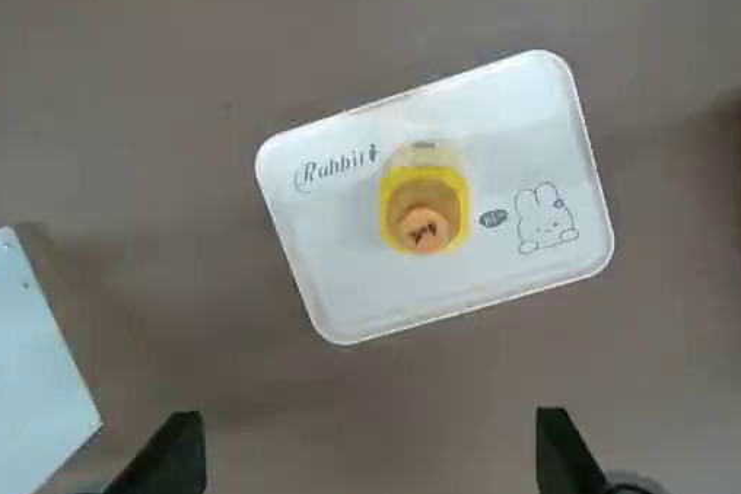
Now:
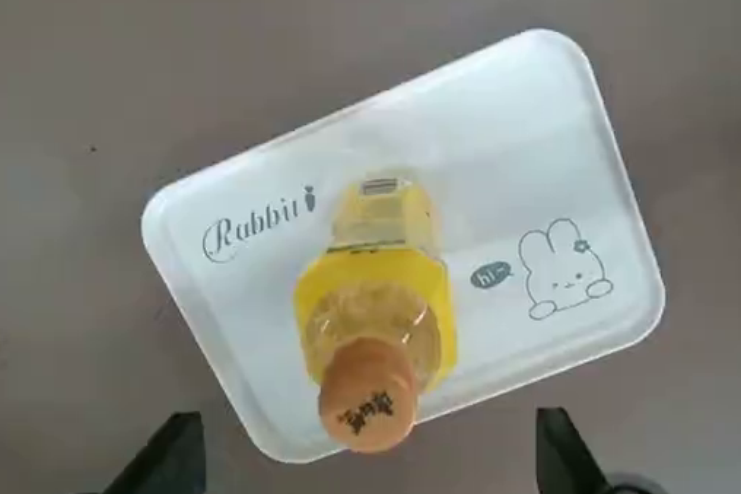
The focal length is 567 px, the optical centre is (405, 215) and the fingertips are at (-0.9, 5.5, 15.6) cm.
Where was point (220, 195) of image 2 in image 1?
[310, 145]
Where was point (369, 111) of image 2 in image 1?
[419, 96]
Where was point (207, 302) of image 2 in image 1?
[292, 219]
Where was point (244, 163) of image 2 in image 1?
[329, 124]
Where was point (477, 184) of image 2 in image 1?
[490, 153]
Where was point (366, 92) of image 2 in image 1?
[418, 83]
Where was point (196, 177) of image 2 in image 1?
[295, 130]
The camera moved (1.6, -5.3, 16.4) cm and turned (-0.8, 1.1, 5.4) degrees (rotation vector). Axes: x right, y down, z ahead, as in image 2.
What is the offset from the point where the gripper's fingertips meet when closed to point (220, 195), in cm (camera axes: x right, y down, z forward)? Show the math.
Same point in image 1: (310, 145)
Lens distortion: small
Corrected for the turn = (310, 145) rotated by (0.8, -1.1, -5.4) degrees = (292, 147)
Disparity in x = 292 - 220 = 72 px
Pixels from centre = 292 - 405 = -113 px
Depth = (focal length * move right - pixels from centre * move ahead) / disparity = (567 * 1.6 - (-113) * 16.4) / 72 = (907.2 - (-1853.2)) / 72 = 2760.4 / 72 = 38.3 cm
Right of the camera = (x - centre x) * depth / focal length = (220 - 405) * 38.3 / 567 = -12.5 cm
Down from the camera = (y - centre y) * depth / focal length = (195 - 215) * 38.3 / 567 = -1.4 cm
Offset = (right, down, depth) - fingertips = (-12.5, -1.4, 38.3) - (-0.9, 5.5, 15.6) = (-11.6, -6.9, 22.7) cm
Would the fingertips close on that exact spot? no
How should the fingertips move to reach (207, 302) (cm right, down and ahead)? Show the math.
Same point in image 1: (292, 219)
Lens distortion: small
Corrected for the turn = (292, 219) rotated by (0.8, -1.1, -5.4) degrees = (281, 222)
Disparity in y = 222 - 302 = -80 px
Pixels from centre = 222 - 215 = 7 px
Depth = (focal length * move down - pixels from centre * move ahead) / disparity = (567 * (-5.3) - 7 * 16.4) / (-80) = (-3005.1 - 114.8) / (-80) = -3119.9 / (-80) = 39.0 cm
Right of the camera = (x - centre x) * depth / focal length = (207 - 405) * 39.0 / 567 = -13.6 cm
Down from the camera = (y - centre y) * depth / focal length = (302 - 215) * 39.0 / 567 = 6.0 cm
Offset = (right, down, depth) - fingertips = (-13.6, 6.0, 39.0) - (-0.9, 5.5, 15.6) = (-12.7, 0.5, 23.4) cm
Would the fingertips close on that exact spot? no
